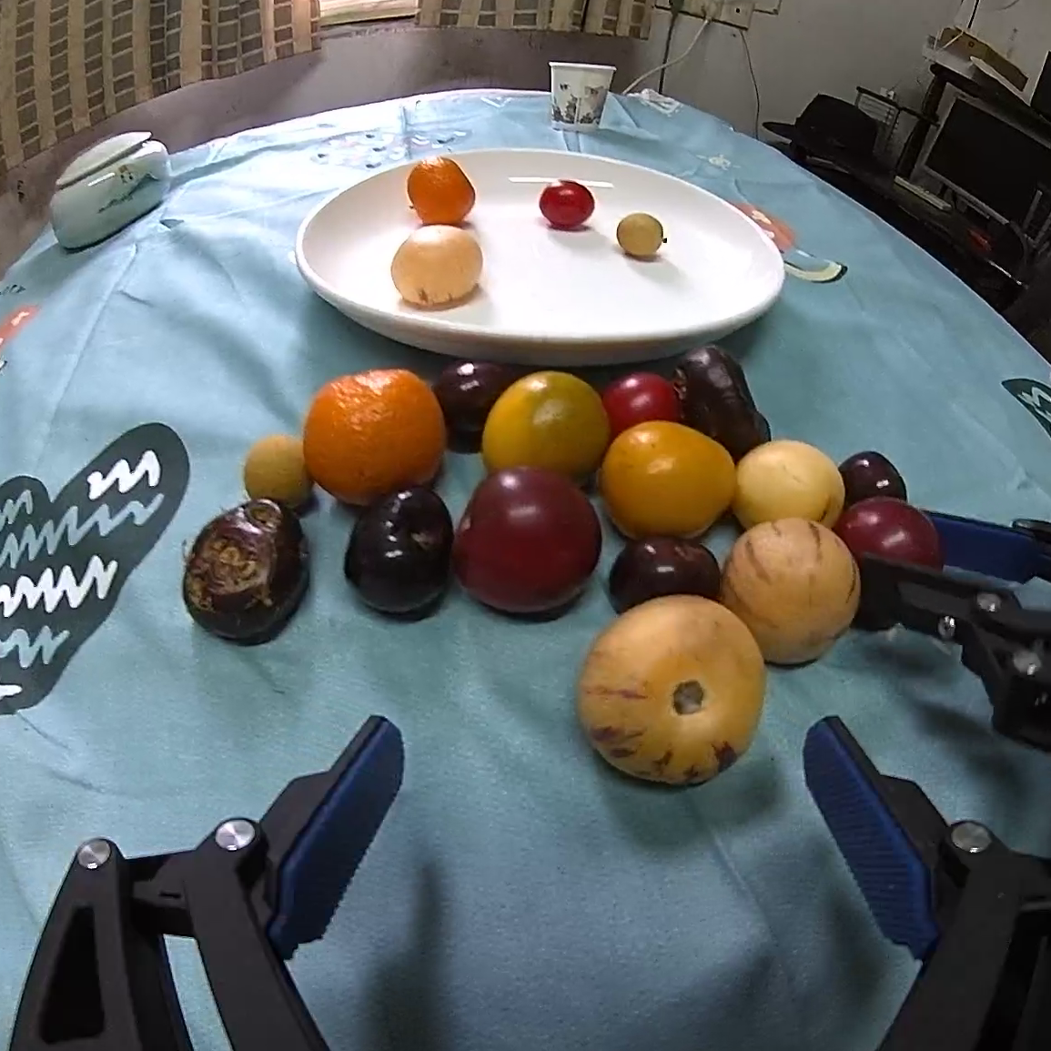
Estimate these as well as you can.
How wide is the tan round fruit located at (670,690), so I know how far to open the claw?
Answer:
4.3 cm, roughly.
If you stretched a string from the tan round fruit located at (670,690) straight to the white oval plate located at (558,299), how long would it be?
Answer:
Around 20.3 cm.
